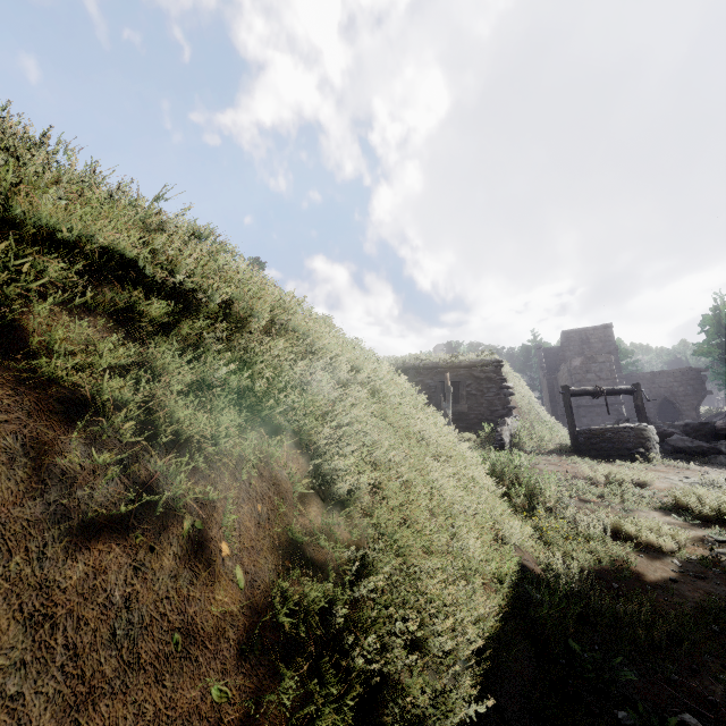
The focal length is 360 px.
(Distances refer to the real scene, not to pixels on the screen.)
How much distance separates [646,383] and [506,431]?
2943 cm

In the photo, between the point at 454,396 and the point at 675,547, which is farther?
the point at 454,396

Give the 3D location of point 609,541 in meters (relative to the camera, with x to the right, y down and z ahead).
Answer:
(3.08, 2.23, 4.53)

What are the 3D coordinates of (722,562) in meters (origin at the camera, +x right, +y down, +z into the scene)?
(3.99, 2.21, 4.03)

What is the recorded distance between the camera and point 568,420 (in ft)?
33.7

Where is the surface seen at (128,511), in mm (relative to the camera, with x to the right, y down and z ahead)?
(-848, 536, 1313)

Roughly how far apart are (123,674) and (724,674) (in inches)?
147

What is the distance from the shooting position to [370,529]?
82.7 inches

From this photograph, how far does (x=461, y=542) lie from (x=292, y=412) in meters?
1.62

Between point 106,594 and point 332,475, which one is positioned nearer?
point 106,594

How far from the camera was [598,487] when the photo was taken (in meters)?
6.74

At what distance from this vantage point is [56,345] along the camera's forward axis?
4.53 ft

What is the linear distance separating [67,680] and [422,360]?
1410cm

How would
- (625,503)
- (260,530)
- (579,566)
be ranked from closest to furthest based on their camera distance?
(260,530) → (579,566) → (625,503)

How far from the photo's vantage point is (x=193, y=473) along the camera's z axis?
1552mm

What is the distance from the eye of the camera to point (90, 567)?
45.8 inches

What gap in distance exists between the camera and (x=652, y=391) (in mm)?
31250

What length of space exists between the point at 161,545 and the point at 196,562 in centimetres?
15

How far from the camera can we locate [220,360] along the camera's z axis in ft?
6.49

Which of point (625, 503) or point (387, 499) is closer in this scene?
point (387, 499)

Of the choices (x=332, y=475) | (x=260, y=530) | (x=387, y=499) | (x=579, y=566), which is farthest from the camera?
(x=579, y=566)

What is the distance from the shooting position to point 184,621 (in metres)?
1.28

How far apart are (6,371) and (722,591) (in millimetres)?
5664
